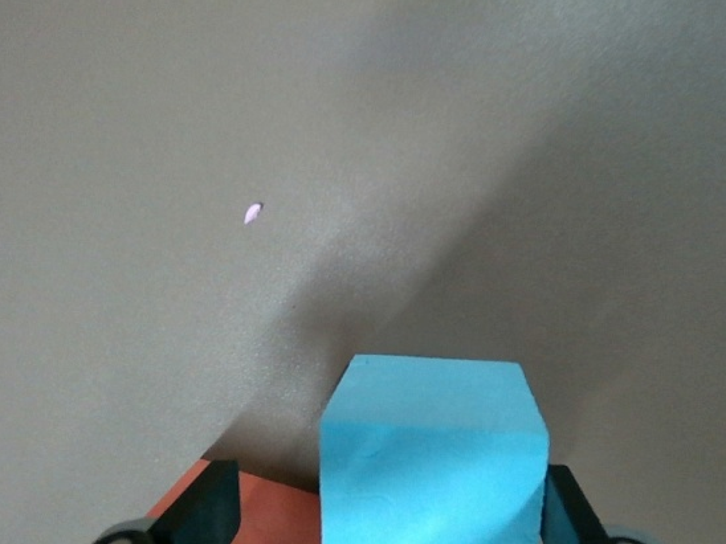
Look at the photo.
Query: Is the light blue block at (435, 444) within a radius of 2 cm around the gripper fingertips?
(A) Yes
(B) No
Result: (B)
